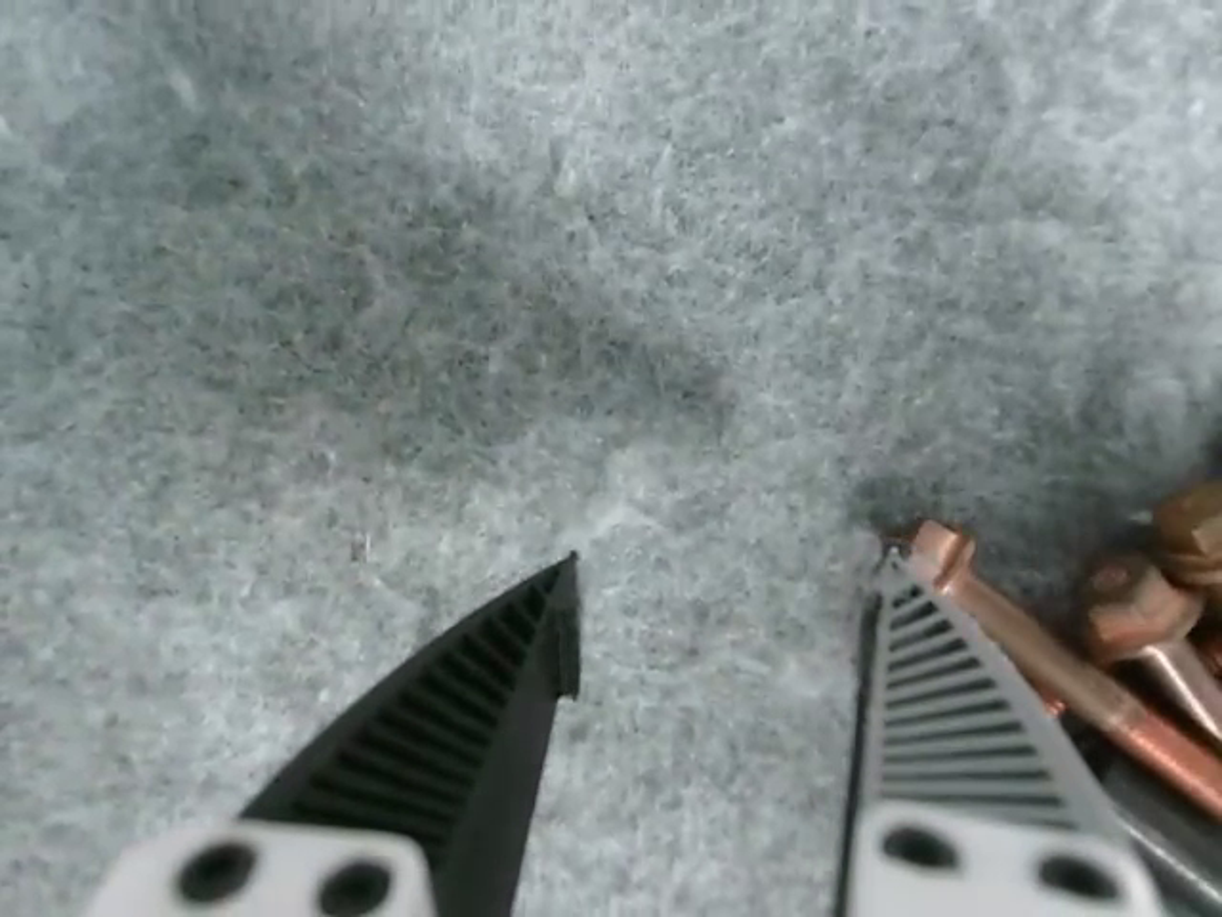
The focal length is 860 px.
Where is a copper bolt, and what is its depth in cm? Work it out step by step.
Pixel: (1138, 619)
Endpoints: (1147, 673), (1198, 594)
Apparent span = sqrt((1198 - 1147)^2 + (673 - 594)^2) = 94 px
Real span: about 1.6 cm
Distance = focal length * real span / apparent span = 860 * 1.6 / 94 = 14.6 cm
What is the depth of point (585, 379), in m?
0.16
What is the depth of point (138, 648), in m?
0.16
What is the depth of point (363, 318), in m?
0.16
